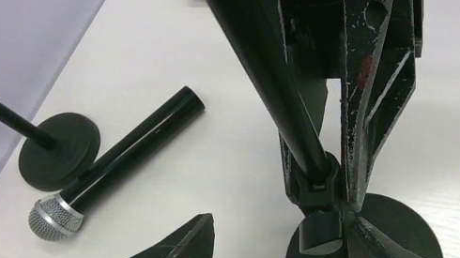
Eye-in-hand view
- Would you mind estimating how wide the silver grille is?
- Around 5 centimetres across.
- Which is farther from the spot the photo was taken from, the short stand at (x=49, y=170) or the silver grille?
- The short stand is farther.
